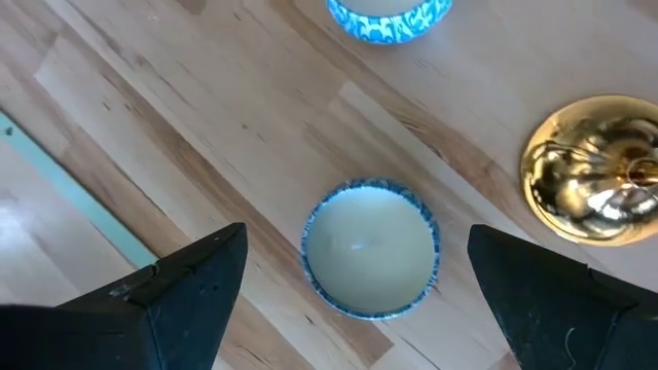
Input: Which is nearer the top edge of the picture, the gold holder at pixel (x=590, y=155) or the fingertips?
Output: the gold holder at pixel (x=590, y=155)
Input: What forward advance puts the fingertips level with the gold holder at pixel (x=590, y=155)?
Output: 4.0 cm
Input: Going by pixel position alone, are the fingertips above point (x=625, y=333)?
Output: yes
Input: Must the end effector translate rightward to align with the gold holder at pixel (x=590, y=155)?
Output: yes
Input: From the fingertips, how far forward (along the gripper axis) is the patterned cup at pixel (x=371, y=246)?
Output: 3.1 cm
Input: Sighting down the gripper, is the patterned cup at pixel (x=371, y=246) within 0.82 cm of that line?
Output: no
